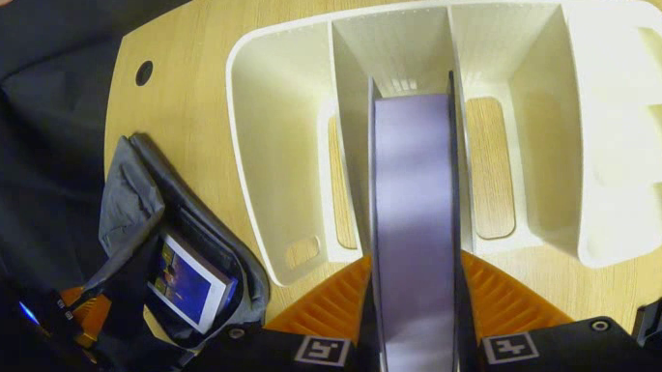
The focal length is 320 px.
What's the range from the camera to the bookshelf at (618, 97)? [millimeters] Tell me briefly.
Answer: The camera sees the bookshelf at (618, 97) at a depth of 129 millimeters.
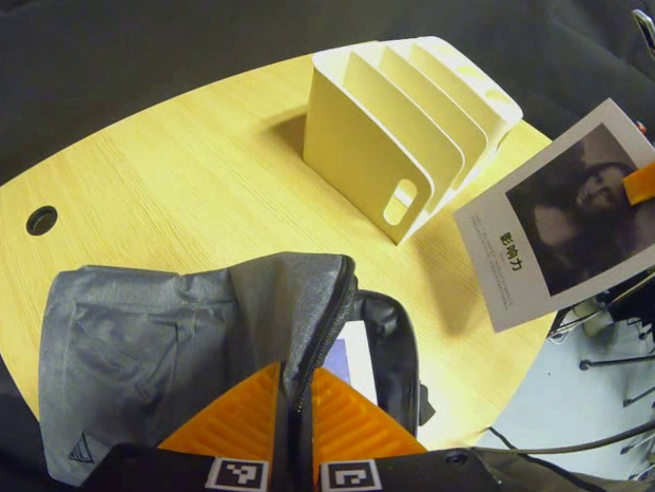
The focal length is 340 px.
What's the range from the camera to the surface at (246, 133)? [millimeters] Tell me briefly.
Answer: The camera sees the surface at (246, 133) at a depth of 544 millimeters.
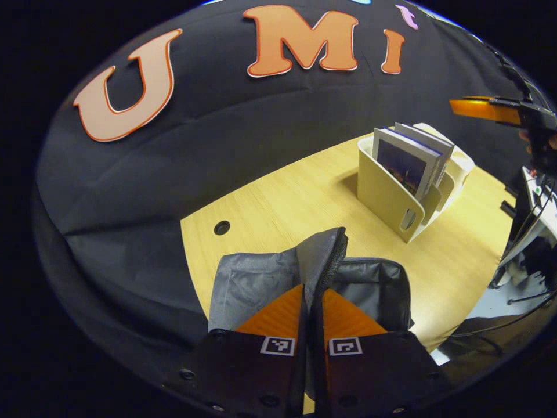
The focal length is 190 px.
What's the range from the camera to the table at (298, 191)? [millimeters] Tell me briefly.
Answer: The camera sees the table at (298, 191) at a depth of 596 millimeters.
